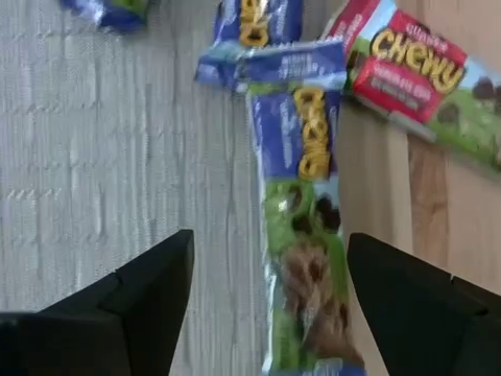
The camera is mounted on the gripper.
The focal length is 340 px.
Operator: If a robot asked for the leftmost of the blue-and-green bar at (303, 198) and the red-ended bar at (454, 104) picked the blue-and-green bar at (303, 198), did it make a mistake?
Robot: no
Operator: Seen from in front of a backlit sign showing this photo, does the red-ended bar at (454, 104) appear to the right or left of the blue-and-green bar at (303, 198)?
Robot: right
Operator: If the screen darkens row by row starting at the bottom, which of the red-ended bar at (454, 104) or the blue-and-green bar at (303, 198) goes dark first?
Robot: the blue-and-green bar
